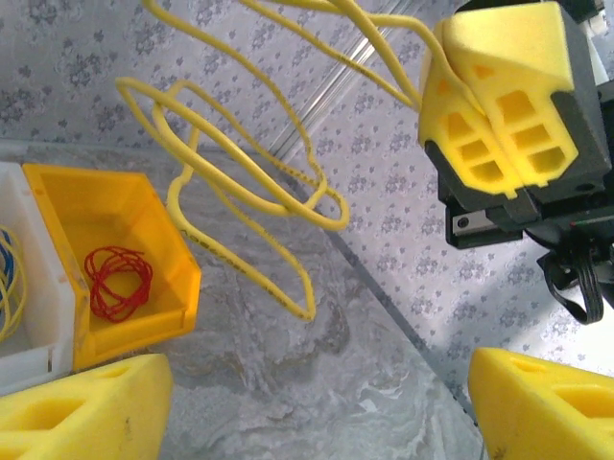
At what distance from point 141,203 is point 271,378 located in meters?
0.257

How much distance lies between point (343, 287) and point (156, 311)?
14.83 inches

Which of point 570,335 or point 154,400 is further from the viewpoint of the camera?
point 570,335

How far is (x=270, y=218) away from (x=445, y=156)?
1.872ft

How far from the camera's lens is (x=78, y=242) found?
1.300 feet

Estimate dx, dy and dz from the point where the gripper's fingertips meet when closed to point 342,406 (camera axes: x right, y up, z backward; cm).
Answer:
(4.1, -20.2, -41.1)

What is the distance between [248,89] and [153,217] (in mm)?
355

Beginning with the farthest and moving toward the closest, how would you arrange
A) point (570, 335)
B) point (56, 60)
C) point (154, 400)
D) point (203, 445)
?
point (570, 335)
point (56, 60)
point (203, 445)
point (154, 400)

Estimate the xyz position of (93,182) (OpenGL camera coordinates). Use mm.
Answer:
(-223, 49, -381)

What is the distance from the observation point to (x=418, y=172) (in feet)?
2.518

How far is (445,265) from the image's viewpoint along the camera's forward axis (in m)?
0.766

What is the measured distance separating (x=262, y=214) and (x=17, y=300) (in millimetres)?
421

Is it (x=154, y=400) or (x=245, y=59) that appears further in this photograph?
(x=245, y=59)

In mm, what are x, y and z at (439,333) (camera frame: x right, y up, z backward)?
(270, -218, -790)

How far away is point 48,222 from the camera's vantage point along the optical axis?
12.13 inches

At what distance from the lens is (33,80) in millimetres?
418

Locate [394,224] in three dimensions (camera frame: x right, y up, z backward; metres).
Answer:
(0.178, 0.013, -0.808)

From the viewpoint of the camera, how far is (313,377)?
1.657 feet

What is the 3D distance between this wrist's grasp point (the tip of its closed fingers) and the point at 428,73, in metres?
0.099

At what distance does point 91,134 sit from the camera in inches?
20.77

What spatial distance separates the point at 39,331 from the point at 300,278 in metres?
0.391

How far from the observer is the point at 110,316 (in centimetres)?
36.8

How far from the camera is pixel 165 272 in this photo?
1.321 feet

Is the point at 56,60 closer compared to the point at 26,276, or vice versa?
the point at 26,276

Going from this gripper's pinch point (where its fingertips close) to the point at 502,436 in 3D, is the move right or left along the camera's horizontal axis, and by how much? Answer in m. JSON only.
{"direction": "right", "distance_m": 0.039}

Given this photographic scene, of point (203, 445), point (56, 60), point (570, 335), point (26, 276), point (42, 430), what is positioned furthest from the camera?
point (570, 335)

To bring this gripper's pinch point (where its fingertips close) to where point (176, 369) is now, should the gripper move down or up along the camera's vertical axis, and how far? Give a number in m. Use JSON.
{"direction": "down", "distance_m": 0.108}
